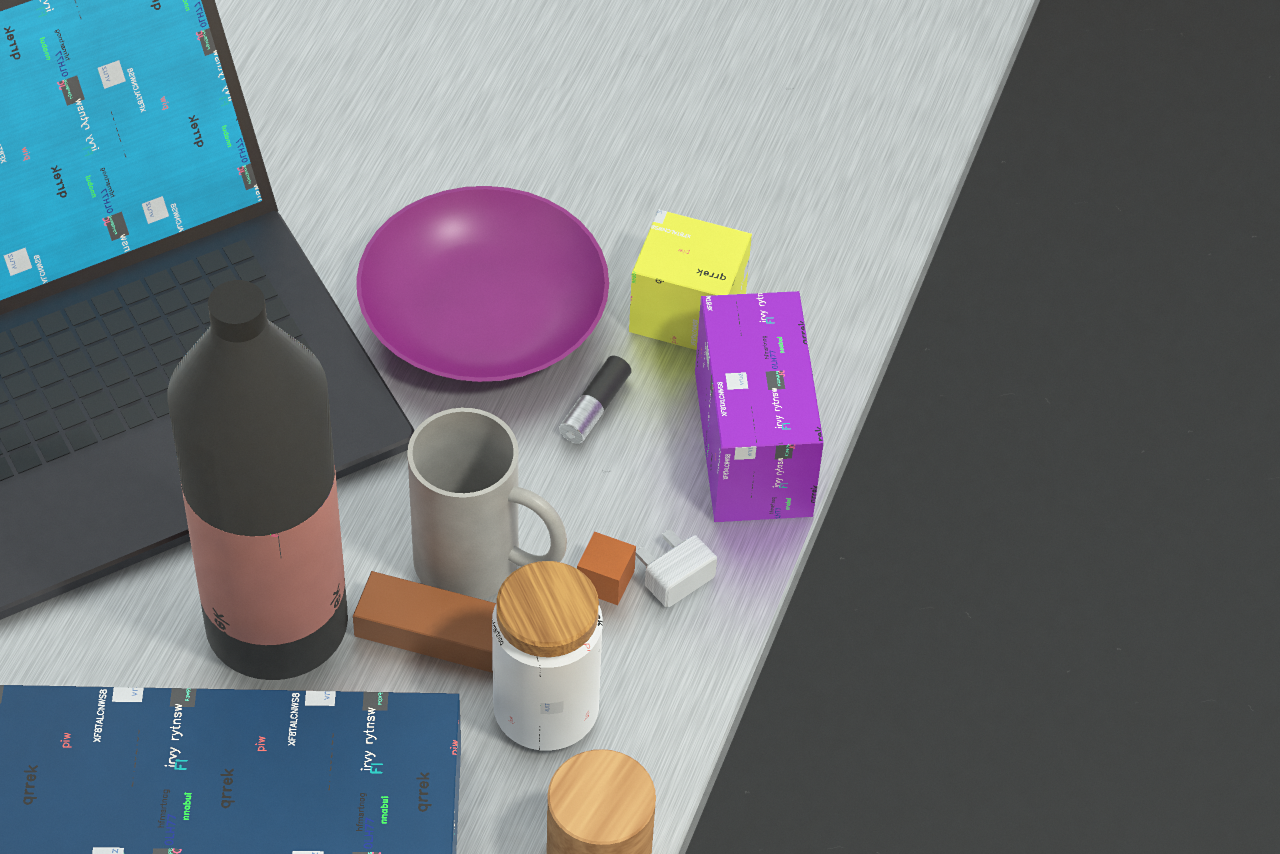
The box at (758, 406) is at a depth of 5.8 feet.
The direct distance between the mug at (474, 523) and the battery at (595, 399) works out to 0.6 feet.
In camera coordinates, the mug at (474, 523) has a depth of 5.6 feet.
Between the bowl at (482, 283) and pixel (869, 62), the distance is 1.1 feet.
The z-distance from the camera to the bowl at (482, 283) is 6.3 feet.
Of pixel (597, 813) and pixel (869, 62), the lower depth value goes to pixel (597, 813).
The battery at (595, 399) lies at roughly 6.1 feet from the camera.
distance from pixel (1029, 489) to the box at (758, 406) is roughly 3.3 feet
